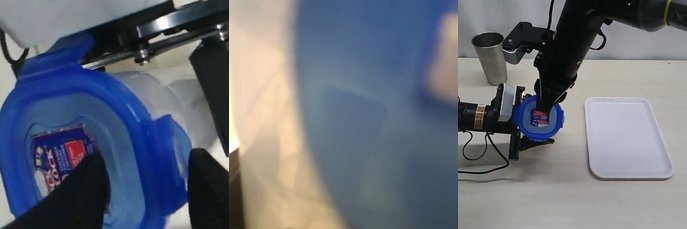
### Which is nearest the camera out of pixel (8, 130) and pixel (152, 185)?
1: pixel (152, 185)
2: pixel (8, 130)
1

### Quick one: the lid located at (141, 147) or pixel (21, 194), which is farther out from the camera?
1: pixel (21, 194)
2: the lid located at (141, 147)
1

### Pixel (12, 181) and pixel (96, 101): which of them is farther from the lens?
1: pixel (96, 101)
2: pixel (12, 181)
2

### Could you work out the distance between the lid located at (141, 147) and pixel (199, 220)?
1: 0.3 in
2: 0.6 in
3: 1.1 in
3

